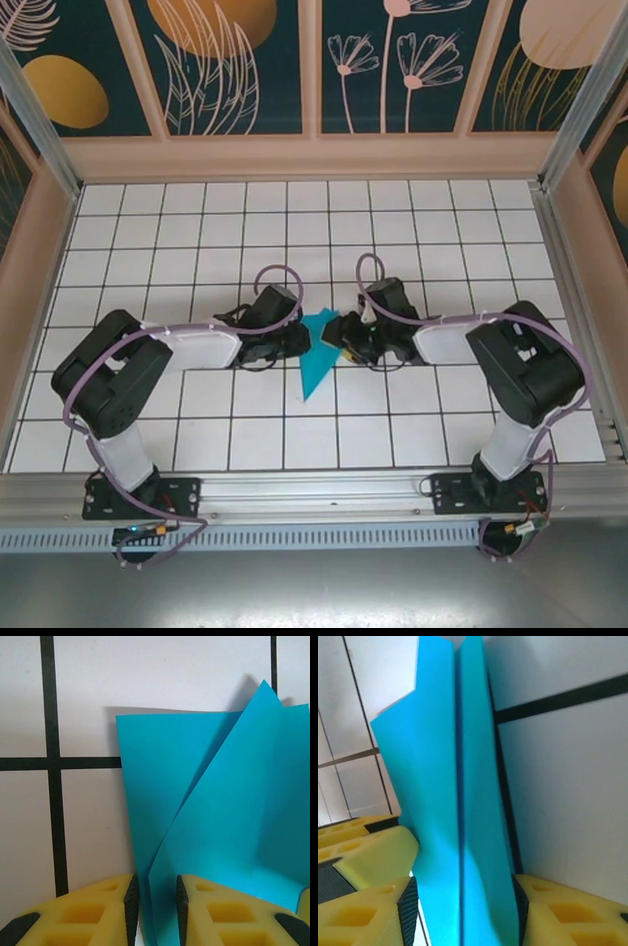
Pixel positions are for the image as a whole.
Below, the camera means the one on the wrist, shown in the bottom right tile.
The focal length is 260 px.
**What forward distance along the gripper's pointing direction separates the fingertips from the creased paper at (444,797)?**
23 millimetres forward.

